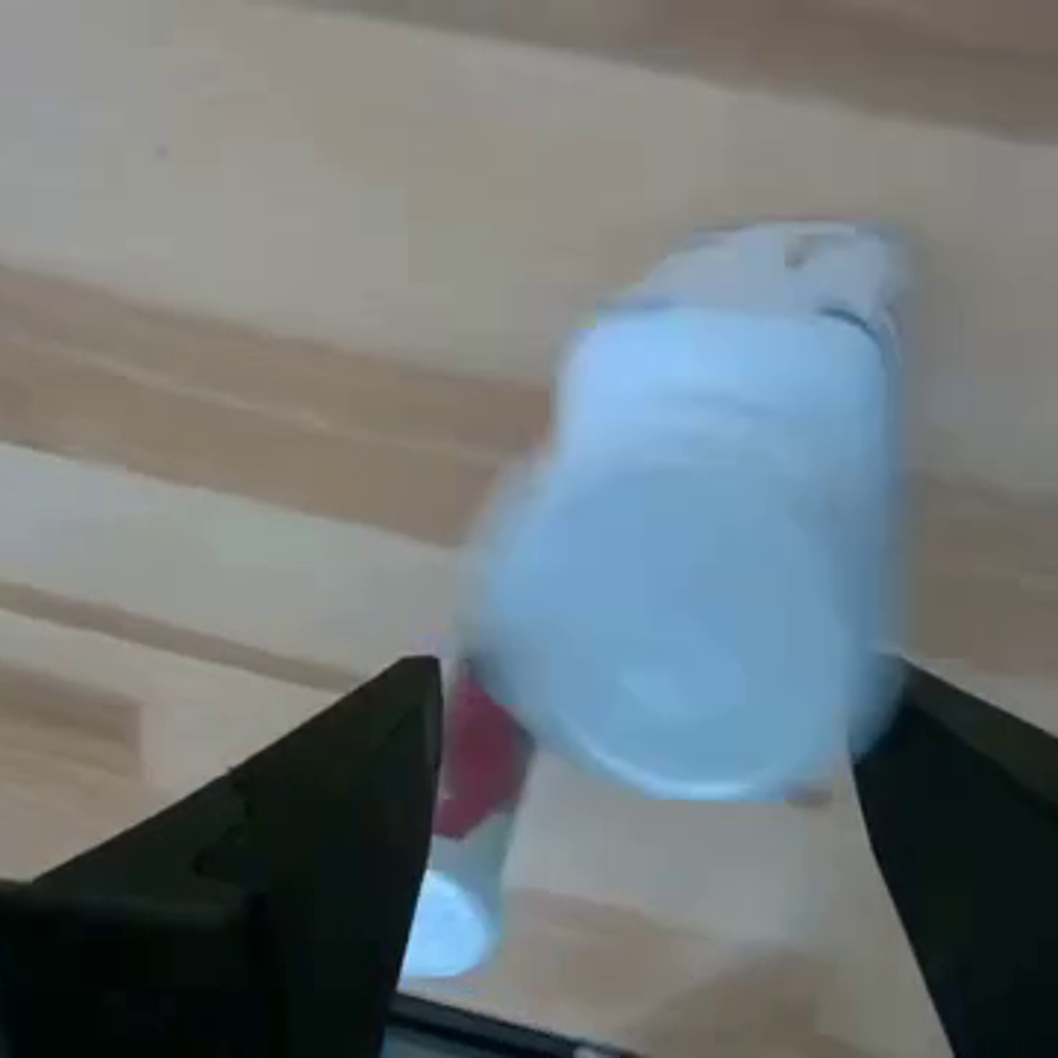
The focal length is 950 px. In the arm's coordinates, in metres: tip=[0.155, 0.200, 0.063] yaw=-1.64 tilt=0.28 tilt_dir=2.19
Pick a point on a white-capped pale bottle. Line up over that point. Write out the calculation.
White-capped pale bottle: at (703, 603)
Spot straight below the gripper: (649, 695)
Gap right in the image ≈ 0.006 m
Gap up in the image ≈ 0.020 m
Image right, in the arm's axes = (cos(yaw), sin(yaw)) = (cos(-1.64), sin(-1.64)) = (-0.069, -0.998)
Image up, in the arm's axes = (-sin(yaw), cos(yaw)) = (0.998, -0.069)
Move = gap right * image right + gap up * image up = 0.006 * (-0.069, -0.998) + 0.020 * (0.998, -0.069) = (0.020, -0.007) m
Goal = tip + move = (0.155, 0.200) + (0.020, -0.007) = (0.175, 0.193) m
Length of the move = sqrt(0.020^2 + (-0.007)^2) = 0.021 m
Lined up before moving (within 0.02 m)? 0.021 >= 0.02, so no
